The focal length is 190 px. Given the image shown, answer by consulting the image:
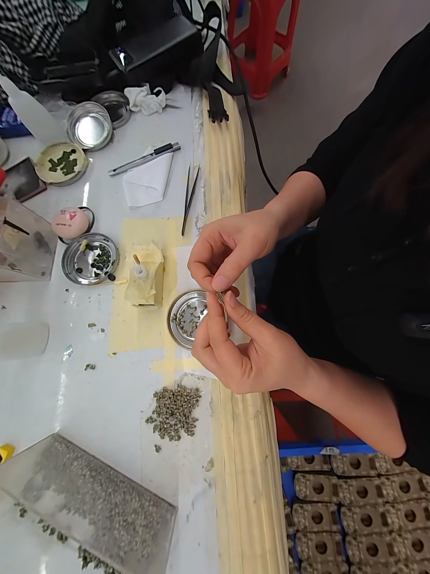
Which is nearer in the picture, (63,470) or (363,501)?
(63,470)

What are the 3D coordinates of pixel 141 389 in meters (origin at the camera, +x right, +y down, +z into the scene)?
(-0.094, 0.131, 0.239)

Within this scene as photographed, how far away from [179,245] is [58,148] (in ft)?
0.921

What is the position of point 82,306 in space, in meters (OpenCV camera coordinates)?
(-0.187, 0.027, 0.263)

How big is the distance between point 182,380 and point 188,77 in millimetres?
512

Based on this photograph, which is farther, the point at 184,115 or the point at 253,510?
the point at 184,115

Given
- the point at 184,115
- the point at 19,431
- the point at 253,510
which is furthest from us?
the point at 184,115

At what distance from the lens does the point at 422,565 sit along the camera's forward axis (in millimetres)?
391

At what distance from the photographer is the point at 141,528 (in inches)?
7.49

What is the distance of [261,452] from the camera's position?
216mm

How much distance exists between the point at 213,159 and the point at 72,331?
1.095 feet

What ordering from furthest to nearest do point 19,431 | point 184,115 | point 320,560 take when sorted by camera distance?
1. point 320,560
2. point 184,115
3. point 19,431

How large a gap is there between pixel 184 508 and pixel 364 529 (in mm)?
506

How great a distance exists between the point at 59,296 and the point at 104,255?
0.086m

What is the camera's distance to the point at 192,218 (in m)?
0.286

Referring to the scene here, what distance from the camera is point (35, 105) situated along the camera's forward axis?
0.933ft

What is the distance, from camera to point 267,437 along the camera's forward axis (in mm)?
223

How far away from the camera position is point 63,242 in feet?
0.922

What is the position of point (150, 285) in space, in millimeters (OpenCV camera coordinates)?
(-80, -2, 231)

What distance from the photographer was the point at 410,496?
421mm

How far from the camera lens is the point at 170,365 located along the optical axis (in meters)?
0.242

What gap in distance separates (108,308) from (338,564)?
0.716m

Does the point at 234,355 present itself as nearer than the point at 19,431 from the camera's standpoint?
Yes
